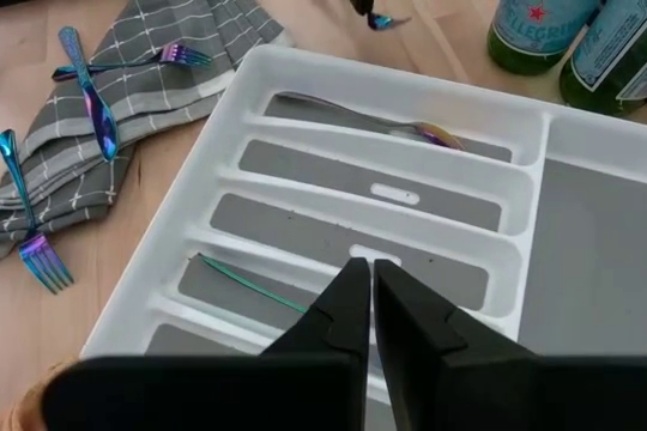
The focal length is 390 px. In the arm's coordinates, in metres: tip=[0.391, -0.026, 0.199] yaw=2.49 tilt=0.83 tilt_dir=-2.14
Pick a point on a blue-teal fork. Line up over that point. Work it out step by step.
Blue-teal fork: pixel (38, 255)
Spot straight below the gripper: (373, 364)
Gap right in the image: about -0.283 m
Gap up in the image: about 0.084 m
Image right, in the arm's axes = (cos(yaw), sin(yaw)) = (cos(2.49), sin(2.49)) = (-0.795, 0.606)
Image up, in the arm's axes = (-sin(yaw), cos(yaw)) = (-0.606, -0.795)
Move = gap right * image right + gap up * image up = -0.283 * (-0.795, 0.606) + 0.084 * (-0.606, -0.795) = (0.174, -0.238) m
Target = tip + move = (0.391, -0.026) + (0.174, -0.238) = (0.565, -0.264) m
Length of the move = sqrt(0.174^2 + (-0.238)^2) = 0.295 m
Lined up before moving (within 0.02 m)? 0.295 >= 0.02, so no
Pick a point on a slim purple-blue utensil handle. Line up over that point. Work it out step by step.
Slim purple-blue utensil handle: pixel (100, 113)
Spot straight below the gripper: (373, 364)
Gap right in the image: about -0.250 m
Gap up in the image: about 0.217 m
Image right, in the arm's axes = (cos(yaw), sin(yaw)) = (cos(2.49), sin(2.49)) = (-0.795, 0.606)
Image up, in the arm's axes = (-sin(yaw), cos(yaw)) = (-0.606, -0.795)
Move = gap right * image right + gap up * image up = -0.250 * (-0.795, 0.606) + 0.217 * (-0.606, -0.795) = (0.067, -0.324) m
Target = tip + move = (0.391, -0.026) + (0.067, -0.324) = (0.458, -0.350) m
Length of the move = sqrt(0.067^2 + (-0.324)^2) = 0.331 m
Lined up before moving (within 0.02 m)? 0.331 >= 0.02, so no
